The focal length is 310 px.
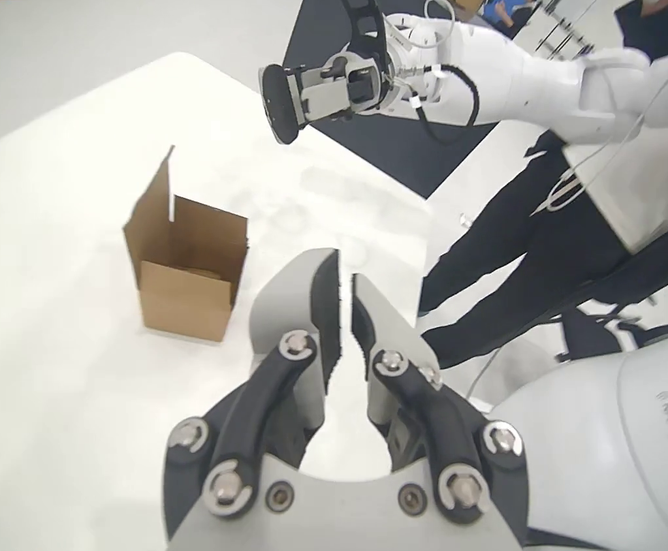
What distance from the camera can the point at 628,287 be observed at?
1.968 feet

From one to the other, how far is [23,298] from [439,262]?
1138 millimetres

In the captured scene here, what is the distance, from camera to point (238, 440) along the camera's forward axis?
65mm

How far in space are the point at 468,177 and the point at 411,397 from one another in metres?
2.843

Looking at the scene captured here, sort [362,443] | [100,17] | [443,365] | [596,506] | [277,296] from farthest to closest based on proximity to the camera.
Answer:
[100,17] > [443,365] > [362,443] > [596,506] > [277,296]

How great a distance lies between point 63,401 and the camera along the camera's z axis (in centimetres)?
26.6

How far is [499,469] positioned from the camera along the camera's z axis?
6.3cm

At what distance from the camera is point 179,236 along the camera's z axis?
328mm

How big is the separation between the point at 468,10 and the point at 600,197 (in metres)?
0.879

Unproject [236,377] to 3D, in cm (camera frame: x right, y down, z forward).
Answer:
(-10.5, 11.0, 33.5)

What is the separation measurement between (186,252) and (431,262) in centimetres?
156.0

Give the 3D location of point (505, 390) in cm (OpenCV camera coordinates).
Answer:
(83.6, 56.1, 146.1)

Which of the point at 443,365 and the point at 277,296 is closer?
the point at 277,296

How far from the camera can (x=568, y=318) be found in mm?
1257

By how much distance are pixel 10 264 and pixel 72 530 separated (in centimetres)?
25.4

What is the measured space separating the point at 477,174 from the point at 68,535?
303.5 centimetres

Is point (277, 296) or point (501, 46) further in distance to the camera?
point (501, 46)

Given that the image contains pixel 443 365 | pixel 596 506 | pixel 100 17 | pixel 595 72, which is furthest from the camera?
pixel 100 17

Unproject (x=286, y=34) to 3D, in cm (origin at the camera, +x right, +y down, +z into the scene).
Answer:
(-36.3, -184.2, 236.0)

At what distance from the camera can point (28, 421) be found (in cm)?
24.9

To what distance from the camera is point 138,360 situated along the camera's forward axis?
30.7 centimetres

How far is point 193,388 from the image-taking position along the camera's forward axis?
314 mm

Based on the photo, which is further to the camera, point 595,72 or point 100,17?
point 100,17
